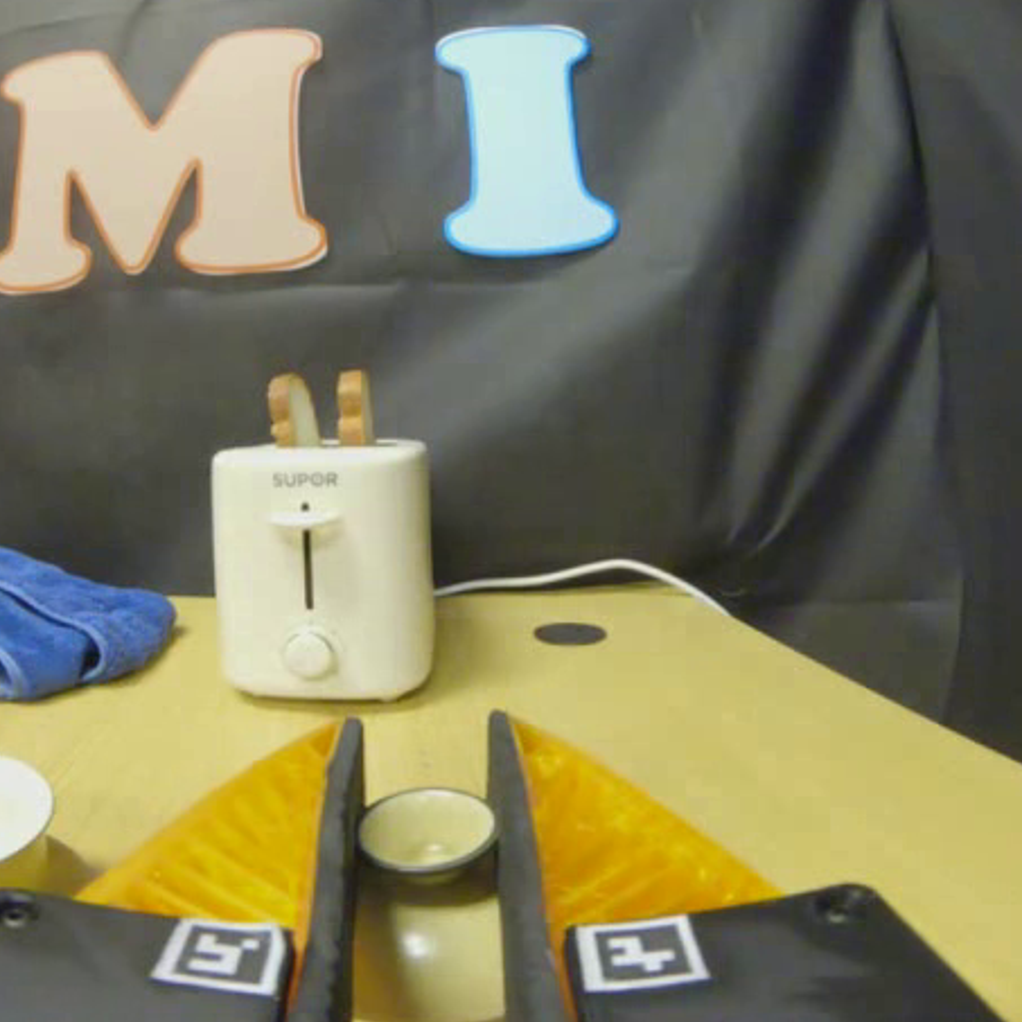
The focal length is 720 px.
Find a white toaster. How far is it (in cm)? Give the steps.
Pixel: (316, 504)
Opposite edges: (214, 576), (428, 568)
Size in pixels = √((428 - 214)² + (576 - 568)²) = 214 px
Physical size ≈ 13.5 cm
Depth = focal length · physical size / size in pixels = 720 · 13.5 / 214 = 45.4 cm
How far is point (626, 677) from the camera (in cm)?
45.2
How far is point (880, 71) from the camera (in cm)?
59.4
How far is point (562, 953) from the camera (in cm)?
6.3
